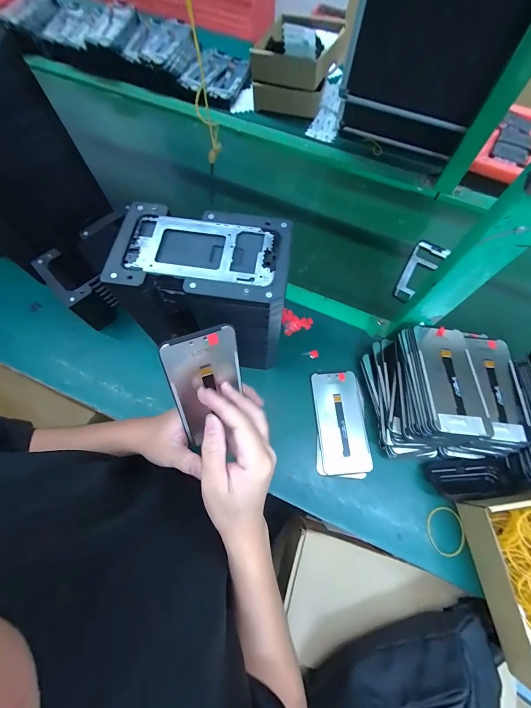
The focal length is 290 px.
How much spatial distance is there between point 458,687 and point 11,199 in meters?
0.823

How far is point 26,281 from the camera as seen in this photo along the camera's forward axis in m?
0.560

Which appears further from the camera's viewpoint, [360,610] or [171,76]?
[171,76]

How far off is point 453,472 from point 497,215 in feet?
1.154

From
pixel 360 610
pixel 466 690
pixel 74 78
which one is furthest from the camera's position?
pixel 74 78

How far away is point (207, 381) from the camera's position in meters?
0.300

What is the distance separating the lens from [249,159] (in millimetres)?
772

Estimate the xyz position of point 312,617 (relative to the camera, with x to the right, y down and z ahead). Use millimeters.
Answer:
(66, 370, 405)

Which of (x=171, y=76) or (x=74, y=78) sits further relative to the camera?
(x=74, y=78)

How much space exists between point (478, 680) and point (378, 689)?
0.117m

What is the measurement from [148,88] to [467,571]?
1192 millimetres

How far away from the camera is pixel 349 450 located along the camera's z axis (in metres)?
0.436

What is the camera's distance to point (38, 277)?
0.491m

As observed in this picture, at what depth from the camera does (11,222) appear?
431 mm

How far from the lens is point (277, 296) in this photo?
11.54 inches

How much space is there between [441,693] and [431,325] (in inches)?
17.21

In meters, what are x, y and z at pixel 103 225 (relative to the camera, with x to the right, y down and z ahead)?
(-0.277, -0.220, 0.493)

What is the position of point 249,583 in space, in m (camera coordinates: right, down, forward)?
(-0.015, 0.224, 0.280)

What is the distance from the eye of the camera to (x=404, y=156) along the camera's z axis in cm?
68.5

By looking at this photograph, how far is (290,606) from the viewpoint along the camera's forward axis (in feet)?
1.341

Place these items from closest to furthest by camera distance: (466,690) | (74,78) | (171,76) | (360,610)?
(466,690)
(360,610)
(171,76)
(74,78)

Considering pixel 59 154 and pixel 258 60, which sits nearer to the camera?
pixel 59 154

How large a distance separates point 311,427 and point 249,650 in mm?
261
